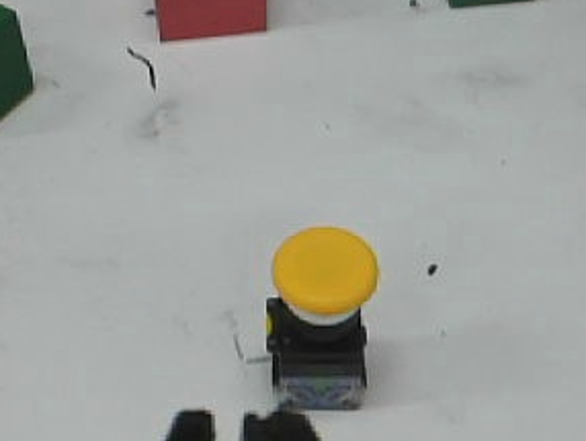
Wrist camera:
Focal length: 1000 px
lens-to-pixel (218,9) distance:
53.1 centimeters
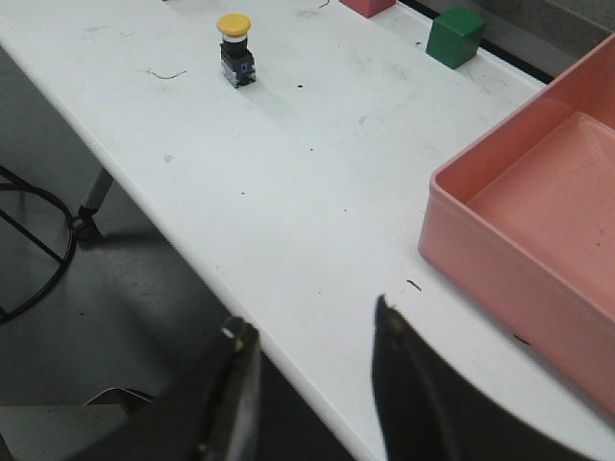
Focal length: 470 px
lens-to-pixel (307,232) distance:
46.1 centimeters
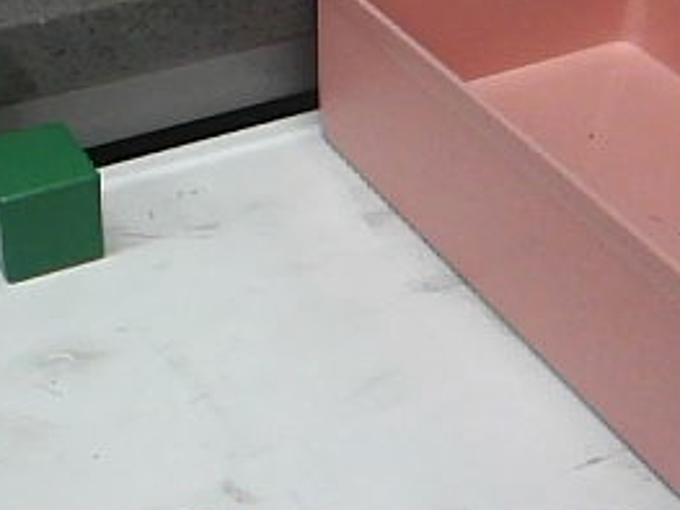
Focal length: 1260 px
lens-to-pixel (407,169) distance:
60.9 centimeters
